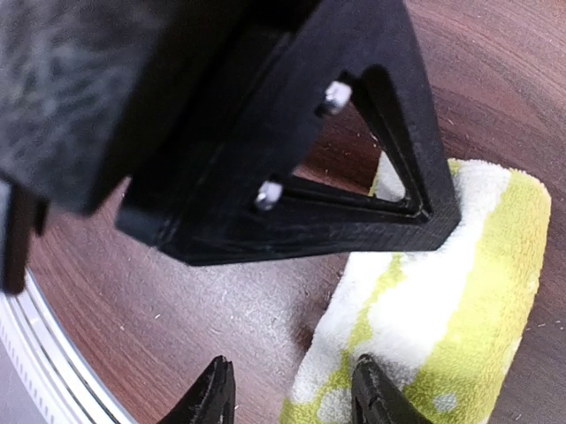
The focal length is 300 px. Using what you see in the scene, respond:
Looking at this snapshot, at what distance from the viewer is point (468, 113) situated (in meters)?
0.11

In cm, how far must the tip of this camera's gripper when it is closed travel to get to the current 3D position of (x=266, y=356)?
3.9

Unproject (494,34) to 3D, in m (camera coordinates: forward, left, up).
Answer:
(0.109, -0.106, 0.090)

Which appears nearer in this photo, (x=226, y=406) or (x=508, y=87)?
(x=226, y=406)

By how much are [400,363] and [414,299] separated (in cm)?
2.0

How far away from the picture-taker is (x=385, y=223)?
0.234ft

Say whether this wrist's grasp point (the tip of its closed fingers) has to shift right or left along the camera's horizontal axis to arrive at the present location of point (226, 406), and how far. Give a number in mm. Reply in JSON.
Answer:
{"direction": "left", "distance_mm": 22}

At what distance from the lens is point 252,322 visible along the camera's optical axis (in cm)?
13.1

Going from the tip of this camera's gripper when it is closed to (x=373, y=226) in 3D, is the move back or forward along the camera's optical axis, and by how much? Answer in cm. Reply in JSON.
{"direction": "back", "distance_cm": 2.2}

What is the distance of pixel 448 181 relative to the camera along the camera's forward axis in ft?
0.23

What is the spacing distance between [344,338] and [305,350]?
0.04 m

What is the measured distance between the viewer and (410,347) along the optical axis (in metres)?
0.08

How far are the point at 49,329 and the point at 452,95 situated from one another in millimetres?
321

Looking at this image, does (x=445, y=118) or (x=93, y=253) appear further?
(x=93, y=253)

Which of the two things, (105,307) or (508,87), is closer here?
(508,87)

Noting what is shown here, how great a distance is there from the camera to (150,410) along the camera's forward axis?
0.14 meters

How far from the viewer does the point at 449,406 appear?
0.07 meters

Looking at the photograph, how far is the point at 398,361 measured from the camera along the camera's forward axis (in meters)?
0.08

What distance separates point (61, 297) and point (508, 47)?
332 mm

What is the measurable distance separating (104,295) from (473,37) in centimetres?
25.9

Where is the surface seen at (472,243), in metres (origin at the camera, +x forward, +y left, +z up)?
(0.076, -0.054, -0.010)

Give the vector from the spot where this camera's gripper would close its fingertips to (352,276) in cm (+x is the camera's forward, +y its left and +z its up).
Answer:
(0.4, -2.0, 3.3)

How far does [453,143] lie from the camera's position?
113mm

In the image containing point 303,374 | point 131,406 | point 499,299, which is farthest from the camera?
point 131,406

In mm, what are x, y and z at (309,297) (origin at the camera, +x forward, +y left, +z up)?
(125, -9, -37)

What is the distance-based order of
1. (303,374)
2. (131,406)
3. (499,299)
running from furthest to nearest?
(131,406) → (303,374) → (499,299)

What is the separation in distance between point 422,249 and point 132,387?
185 millimetres
